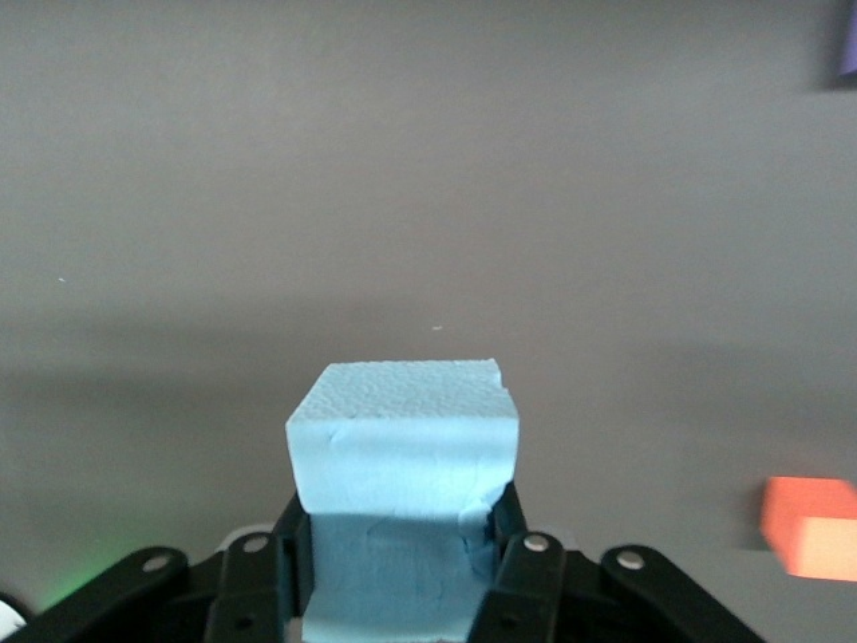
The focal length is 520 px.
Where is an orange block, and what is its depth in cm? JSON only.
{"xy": [808, 512], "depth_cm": 44.0}
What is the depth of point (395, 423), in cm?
13.6
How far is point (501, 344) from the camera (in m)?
0.501
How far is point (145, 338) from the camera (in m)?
0.567
